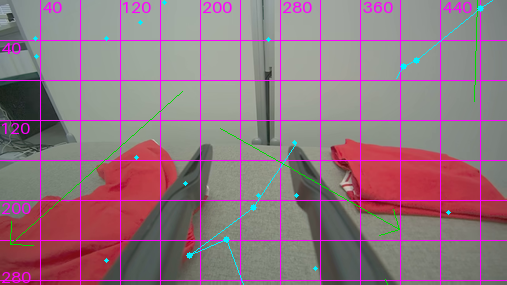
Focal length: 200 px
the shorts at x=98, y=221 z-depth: 210 mm
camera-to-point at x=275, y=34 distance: 577 mm
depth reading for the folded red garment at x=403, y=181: 262 mm
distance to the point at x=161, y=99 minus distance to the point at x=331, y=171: 424 mm
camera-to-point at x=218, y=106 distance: 720 mm
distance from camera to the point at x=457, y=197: 238 mm
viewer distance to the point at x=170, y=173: 290 mm
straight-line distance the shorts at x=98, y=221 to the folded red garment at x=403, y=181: 386 mm
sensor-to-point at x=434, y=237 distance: 209 mm
